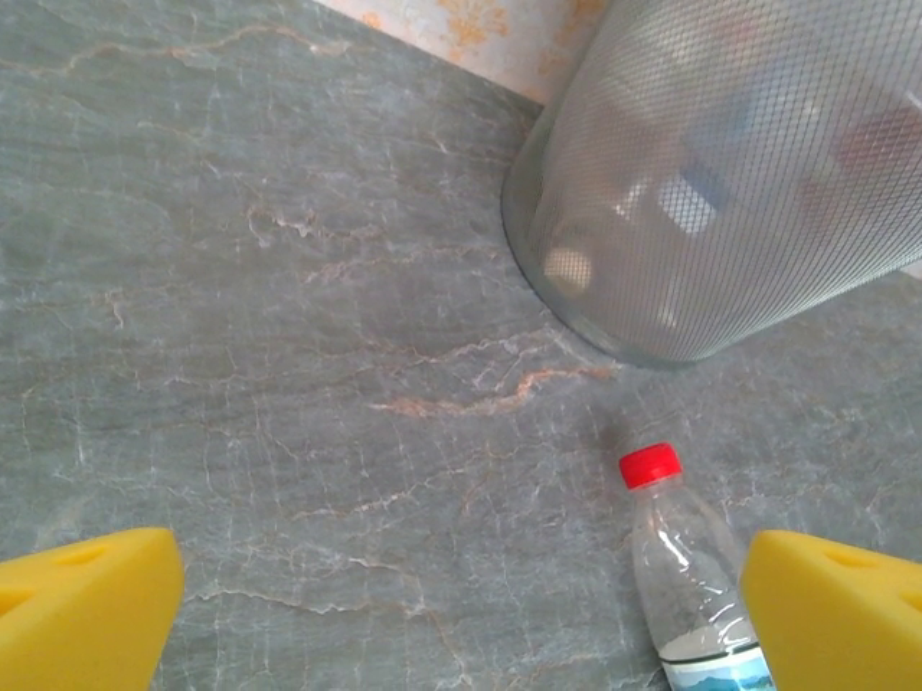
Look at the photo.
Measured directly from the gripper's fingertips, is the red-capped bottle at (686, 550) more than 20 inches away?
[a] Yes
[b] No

b

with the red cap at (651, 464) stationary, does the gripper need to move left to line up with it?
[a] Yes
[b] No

b

